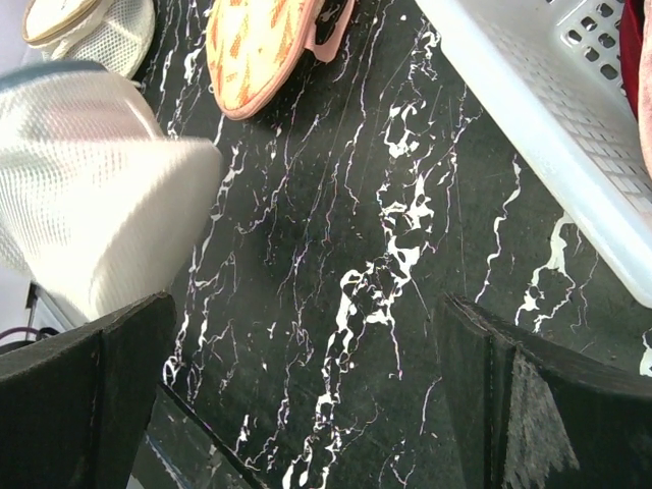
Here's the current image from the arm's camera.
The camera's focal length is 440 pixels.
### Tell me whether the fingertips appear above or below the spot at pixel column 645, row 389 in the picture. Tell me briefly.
In the picture, the fingertips are above the spot at pixel column 645, row 389.

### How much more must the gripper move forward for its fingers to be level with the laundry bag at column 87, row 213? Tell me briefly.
Roughly 10.9 cm.

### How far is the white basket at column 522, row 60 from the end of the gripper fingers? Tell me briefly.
Around 15.4 cm to the white basket.

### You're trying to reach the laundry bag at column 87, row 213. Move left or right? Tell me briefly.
The laundry bag at column 87, row 213? left.

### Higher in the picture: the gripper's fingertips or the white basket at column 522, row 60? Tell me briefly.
The white basket at column 522, row 60 is higher in the picture.

